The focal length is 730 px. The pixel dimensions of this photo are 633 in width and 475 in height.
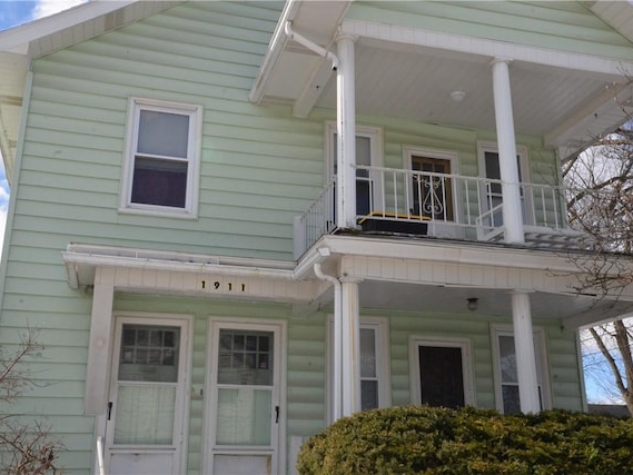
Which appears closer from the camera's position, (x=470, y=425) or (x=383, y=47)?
(x=470, y=425)

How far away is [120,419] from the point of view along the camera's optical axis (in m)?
8.85

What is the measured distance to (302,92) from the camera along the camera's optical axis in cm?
1005

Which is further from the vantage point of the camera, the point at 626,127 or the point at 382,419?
the point at 626,127

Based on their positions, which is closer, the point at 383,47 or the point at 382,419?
the point at 382,419

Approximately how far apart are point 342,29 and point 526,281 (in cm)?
358

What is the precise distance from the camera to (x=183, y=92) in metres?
10.1

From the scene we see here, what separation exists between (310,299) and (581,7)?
534 centimetres

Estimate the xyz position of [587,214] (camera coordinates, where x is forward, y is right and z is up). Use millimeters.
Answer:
(8564, 3207, 276)

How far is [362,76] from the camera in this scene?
31.9 feet

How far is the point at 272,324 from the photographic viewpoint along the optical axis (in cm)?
960

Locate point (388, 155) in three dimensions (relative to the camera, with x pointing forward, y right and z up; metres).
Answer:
(10.76, 1.07, 1.22)

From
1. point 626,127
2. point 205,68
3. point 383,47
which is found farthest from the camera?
point 626,127

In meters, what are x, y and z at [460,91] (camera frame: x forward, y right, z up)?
(10.08, 1.99, 2.02)

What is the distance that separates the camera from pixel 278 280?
8.75 meters

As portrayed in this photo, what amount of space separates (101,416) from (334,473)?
143 inches

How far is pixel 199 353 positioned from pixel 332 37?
422 centimetres

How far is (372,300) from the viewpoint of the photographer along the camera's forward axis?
9.08m

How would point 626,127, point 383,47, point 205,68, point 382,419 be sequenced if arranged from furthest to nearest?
1. point 626,127
2. point 205,68
3. point 383,47
4. point 382,419

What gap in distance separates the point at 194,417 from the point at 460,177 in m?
4.37

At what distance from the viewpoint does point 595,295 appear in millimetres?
8298

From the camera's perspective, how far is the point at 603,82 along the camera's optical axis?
980 cm

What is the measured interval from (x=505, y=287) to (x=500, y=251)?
449 mm
